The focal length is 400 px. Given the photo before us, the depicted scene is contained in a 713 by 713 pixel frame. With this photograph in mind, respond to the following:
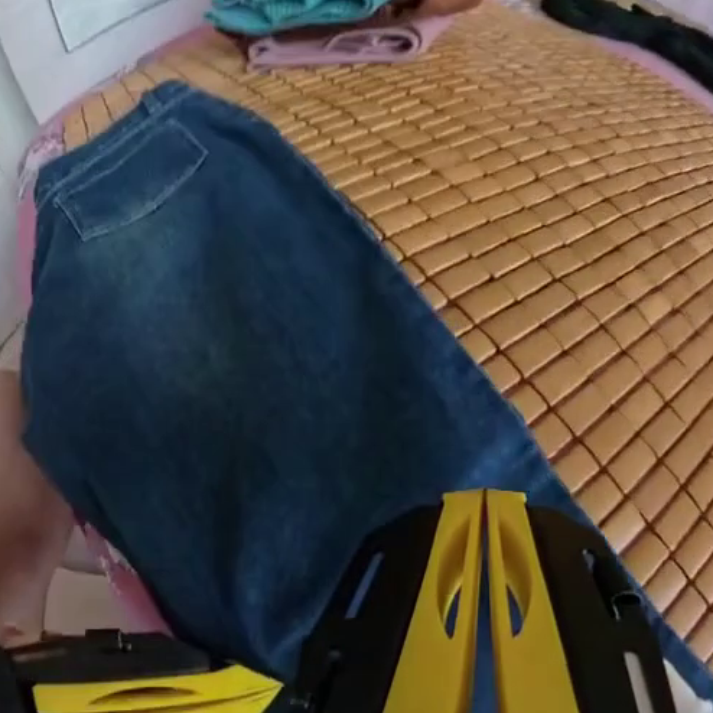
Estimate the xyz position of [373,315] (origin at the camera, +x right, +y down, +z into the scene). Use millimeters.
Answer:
(10, -27, 270)

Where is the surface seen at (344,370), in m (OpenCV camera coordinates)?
(-0.008, 0.008, 0.255)

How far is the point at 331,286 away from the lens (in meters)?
0.287

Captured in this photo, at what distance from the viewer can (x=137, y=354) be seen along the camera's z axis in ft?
0.920

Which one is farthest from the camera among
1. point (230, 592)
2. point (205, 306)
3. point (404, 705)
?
point (205, 306)

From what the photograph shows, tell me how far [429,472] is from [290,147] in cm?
31.8

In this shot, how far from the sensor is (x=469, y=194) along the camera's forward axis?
36.5 centimetres

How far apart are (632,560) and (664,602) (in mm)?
38

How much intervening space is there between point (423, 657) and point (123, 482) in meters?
0.250

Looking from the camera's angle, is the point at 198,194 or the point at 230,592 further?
the point at 198,194

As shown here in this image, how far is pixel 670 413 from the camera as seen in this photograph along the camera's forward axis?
0.238m

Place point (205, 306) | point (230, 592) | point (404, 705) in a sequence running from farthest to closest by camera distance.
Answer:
point (205, 306) > point (230, 592) > point (404, 705)

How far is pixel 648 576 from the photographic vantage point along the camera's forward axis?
0.179 m

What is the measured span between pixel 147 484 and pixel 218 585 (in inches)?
3.13

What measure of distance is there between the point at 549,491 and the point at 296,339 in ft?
0.603

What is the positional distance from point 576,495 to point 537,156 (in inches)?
14.26

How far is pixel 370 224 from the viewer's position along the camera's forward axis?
0.349 meters

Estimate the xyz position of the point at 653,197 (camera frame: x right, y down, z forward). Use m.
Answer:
(0.298, -0.202, 0.362)

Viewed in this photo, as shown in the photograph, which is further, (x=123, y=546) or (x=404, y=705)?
(x=123, y=546)

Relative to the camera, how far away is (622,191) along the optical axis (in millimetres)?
366

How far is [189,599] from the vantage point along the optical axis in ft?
0.685

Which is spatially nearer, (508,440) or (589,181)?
(508,440)

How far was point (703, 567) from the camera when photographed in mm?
174
